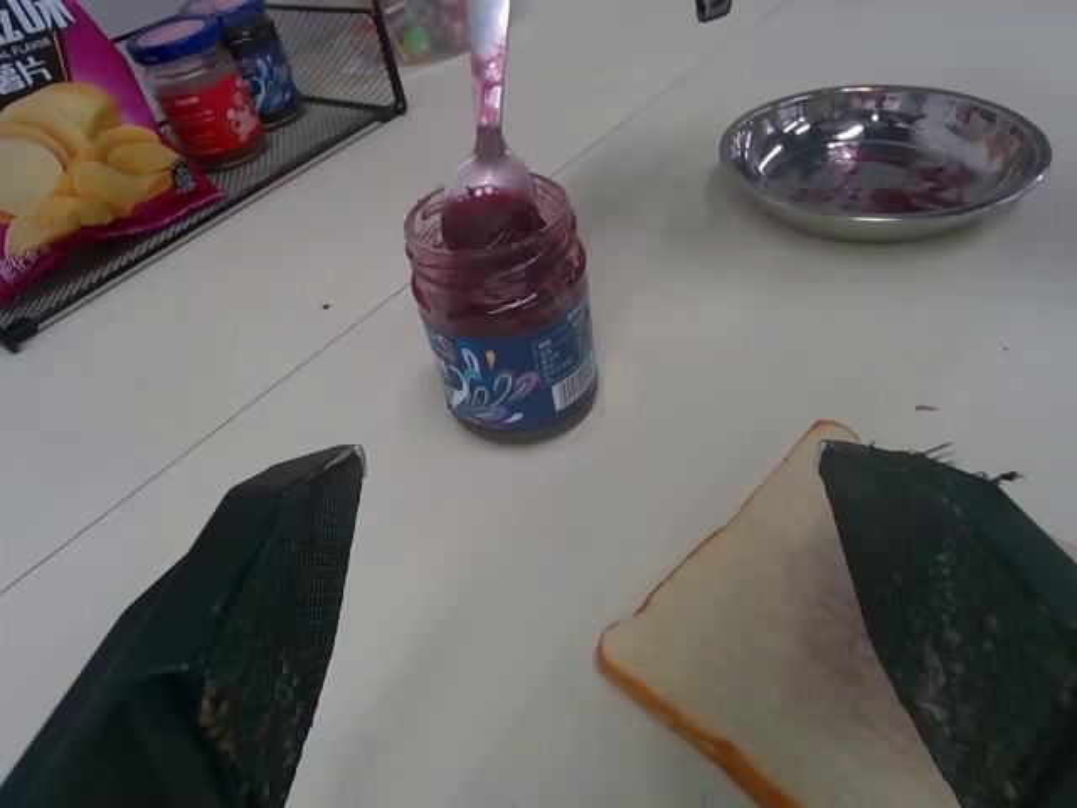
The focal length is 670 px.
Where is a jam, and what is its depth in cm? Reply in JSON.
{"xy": [498, 261], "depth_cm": 18.9}
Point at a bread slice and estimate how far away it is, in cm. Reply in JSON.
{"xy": [746, 652], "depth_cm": 16.0}
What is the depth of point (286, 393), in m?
0.279
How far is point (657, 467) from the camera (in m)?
0.223
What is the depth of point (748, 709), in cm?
15.1
